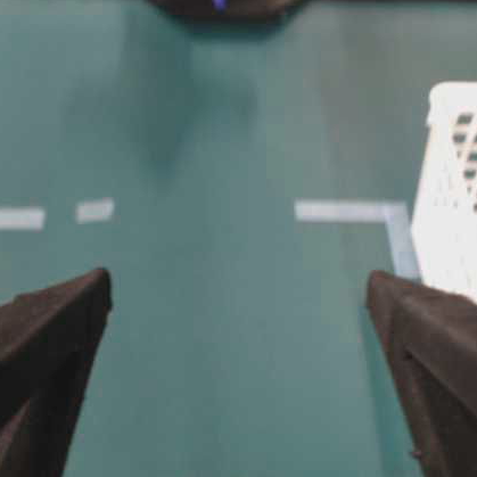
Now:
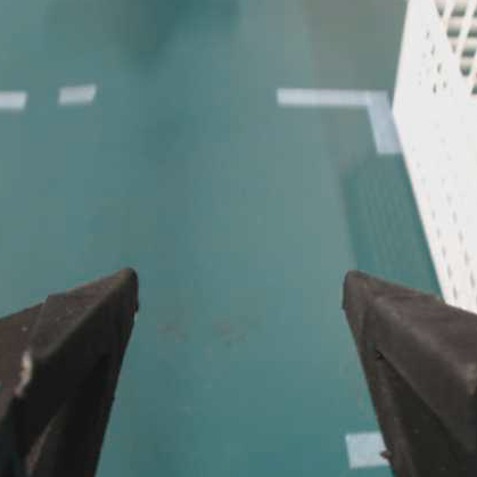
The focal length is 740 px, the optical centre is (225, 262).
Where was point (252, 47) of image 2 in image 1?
[270, 152]
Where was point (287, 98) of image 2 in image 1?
[305, 213]
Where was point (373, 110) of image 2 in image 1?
[392, 229]
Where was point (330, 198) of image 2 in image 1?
[349, 329]
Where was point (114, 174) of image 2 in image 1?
[132, 304]
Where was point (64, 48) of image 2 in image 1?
[81, 156]
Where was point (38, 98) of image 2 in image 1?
[56, 214]
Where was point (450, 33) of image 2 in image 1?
[471, 158]
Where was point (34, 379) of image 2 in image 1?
on the gripper
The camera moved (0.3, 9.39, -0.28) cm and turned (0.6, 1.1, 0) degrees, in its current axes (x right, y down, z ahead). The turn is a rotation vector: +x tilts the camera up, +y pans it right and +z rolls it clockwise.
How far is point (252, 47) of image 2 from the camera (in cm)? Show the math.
Same point in image 1: (270, 152)
Lens distortion: small
Without the rotation = (270, 152) rotated by (-0.6, -1.1, 0) degrees = (256, 160)
Parallax in y = 160 - 47 = 113 px
Pixels from centre = 160 - 262 = -102 px
Depth = (focal length * move down - pixels from centre * move ahead) / parallax = (740 * 9.39 - (-102) * (-0.28)) / 113 = (6948.6 - 28.56) / 113 = 6920.04 / 113 = 61.2 cm
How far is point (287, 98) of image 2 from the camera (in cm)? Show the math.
Same point in image 1: (305, 213)
Lens distortion: small
Without the rotation = (305, 213) rotated by (-0.6, -1.1, 0) degrees = (291, 221)
Parallax in y = 221 - 98 = 123 px
Pixels from centre = 221 - 262 = -41 px
Depth = (focal length * move down - pixels from centre * move ahead) / parallax = (740 * 9.39 - (-41) * (-0.28)) / 123 = (6948.6 - 11.48) / 123 = 6937.12 / 123 = 56.4 cm
